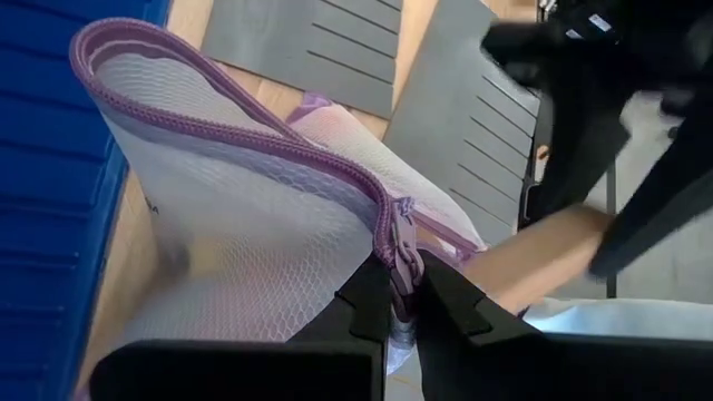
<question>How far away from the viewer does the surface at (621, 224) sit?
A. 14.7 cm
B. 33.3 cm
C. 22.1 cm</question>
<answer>A.</answer>
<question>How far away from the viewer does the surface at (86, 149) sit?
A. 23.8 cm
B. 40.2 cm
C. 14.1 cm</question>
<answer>A.</answer>
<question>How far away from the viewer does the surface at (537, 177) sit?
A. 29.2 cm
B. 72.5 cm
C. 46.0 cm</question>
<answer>C.</answer>
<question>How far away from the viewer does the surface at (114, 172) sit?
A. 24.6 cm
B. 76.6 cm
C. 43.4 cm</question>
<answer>A.</answer>
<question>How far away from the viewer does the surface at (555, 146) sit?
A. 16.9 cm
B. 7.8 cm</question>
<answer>A.</answer>
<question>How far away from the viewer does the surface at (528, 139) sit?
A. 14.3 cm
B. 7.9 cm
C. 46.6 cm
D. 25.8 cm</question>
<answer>C.</answer>
